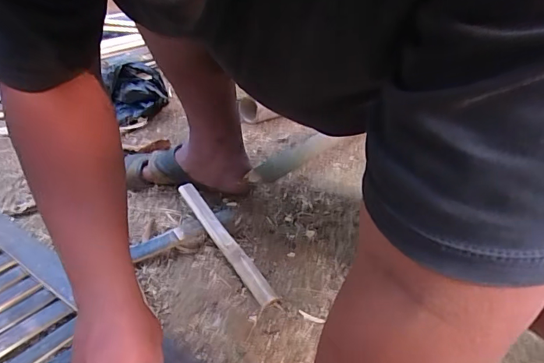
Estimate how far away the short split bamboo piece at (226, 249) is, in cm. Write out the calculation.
Opposite edges: (185, 184), (271, 304)
Actual size ~ 21.3 cm
Apparent size = sqrt((271 - 185)**2 + (304 - 184)**2) = 148 px
Focal length ~ 430 px
Depth = focal length * actual size / apparent size = 430 * 21.3 / 148 = 61.9 cm
